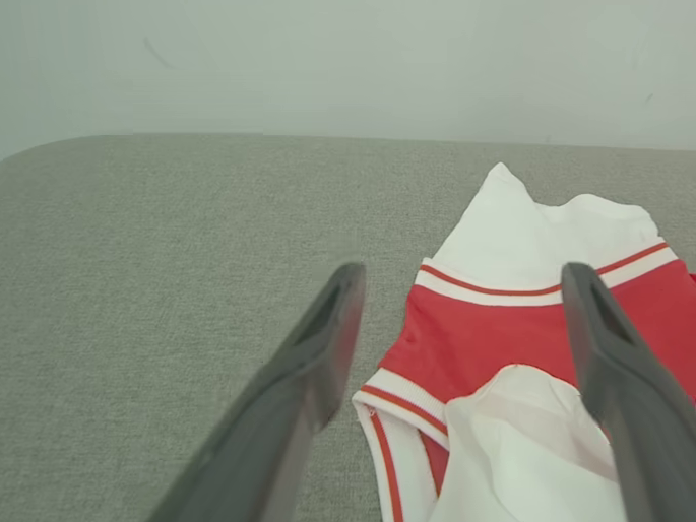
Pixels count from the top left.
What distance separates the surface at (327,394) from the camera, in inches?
Approximately 3.5 in.
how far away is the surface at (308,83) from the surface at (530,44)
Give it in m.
It comes to 0.258 m.
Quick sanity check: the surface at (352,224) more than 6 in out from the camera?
yes
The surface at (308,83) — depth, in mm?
578 mm from the camera.
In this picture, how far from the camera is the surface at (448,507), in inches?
That's 7.5 in.
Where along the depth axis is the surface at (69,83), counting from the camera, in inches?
Somewhere near 24.2 in.
